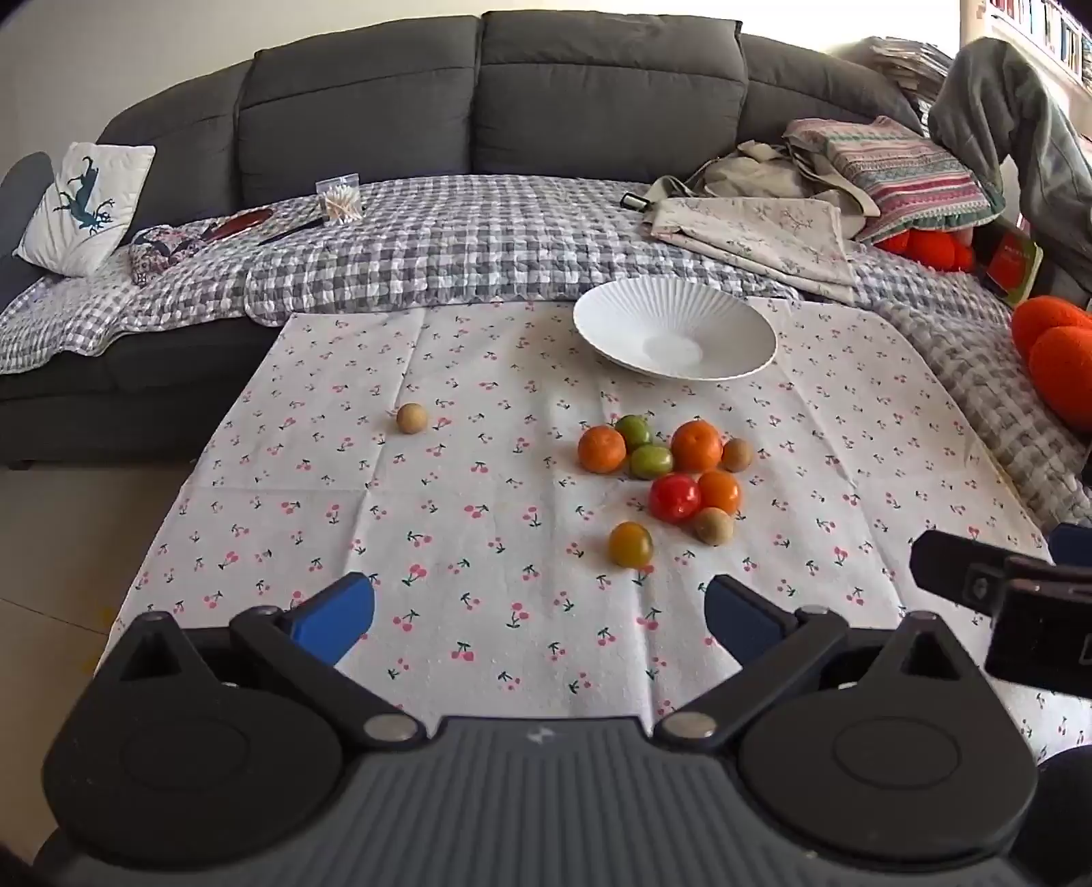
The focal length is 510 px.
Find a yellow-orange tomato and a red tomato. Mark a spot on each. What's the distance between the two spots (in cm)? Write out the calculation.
Yellow-orange tomato: pixel (630, 544), depth: about 32.7 cm
Red tomato: pixel (674, 497), depth: about 34.9 cm
Difference across the image: about 4.6 cm
Depth difference = 34.9 - 32.7 = 2.2 cm
Total distance = sqrt(difference across the image^2 + depth difference^2) = sqrt(4.6^2 + 2.2^2) = 5.1 cm
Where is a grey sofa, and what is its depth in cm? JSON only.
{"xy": [478, 89], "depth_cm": 90.2}
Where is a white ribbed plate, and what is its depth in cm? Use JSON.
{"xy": [751, 325], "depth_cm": 51.2}
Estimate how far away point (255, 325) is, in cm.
60.3
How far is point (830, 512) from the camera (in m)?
0.36
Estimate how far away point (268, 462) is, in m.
0.41
